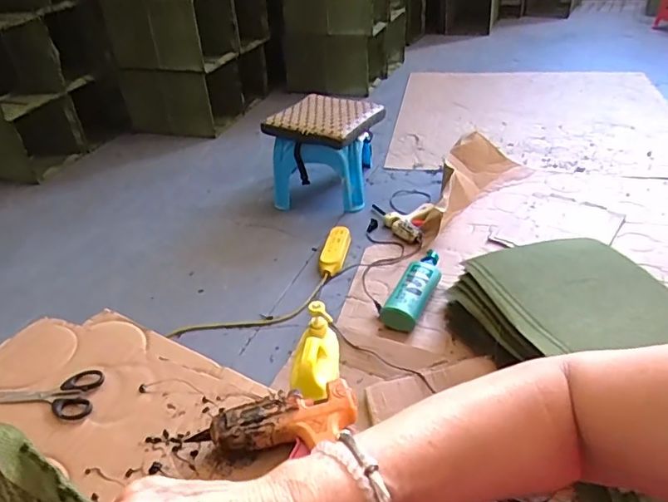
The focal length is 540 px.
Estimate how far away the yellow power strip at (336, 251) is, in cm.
148.4
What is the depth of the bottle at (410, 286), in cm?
130.7
